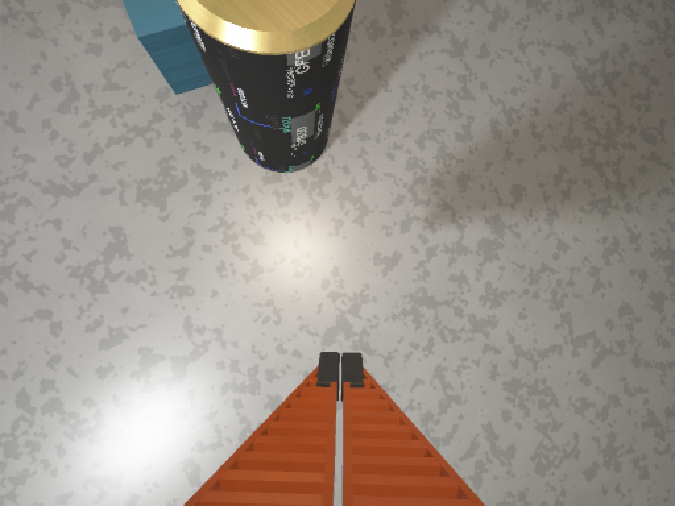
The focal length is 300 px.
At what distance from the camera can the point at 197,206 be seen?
207 millimetres

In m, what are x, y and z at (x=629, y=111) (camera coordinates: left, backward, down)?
(-0.255, -0.259, -0.124)

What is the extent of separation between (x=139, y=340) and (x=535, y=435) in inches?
11.48

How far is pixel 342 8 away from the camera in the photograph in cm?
10.2

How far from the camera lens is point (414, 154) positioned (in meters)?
0.230

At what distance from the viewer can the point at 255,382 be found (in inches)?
7.92

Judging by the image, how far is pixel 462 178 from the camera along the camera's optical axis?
0.234m

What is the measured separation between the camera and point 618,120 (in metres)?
0.257

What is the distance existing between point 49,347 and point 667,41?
1.814ft

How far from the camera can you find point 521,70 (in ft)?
0.817

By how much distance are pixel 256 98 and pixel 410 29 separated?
0.614 feet

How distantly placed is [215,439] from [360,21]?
32.4cm

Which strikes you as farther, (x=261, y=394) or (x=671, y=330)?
(x=671, y=330)

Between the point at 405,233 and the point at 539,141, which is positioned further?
the point at 539,141

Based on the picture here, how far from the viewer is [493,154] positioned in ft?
0.784

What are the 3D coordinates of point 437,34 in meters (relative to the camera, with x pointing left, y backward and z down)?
(-0.081, -0.242, -0.178)
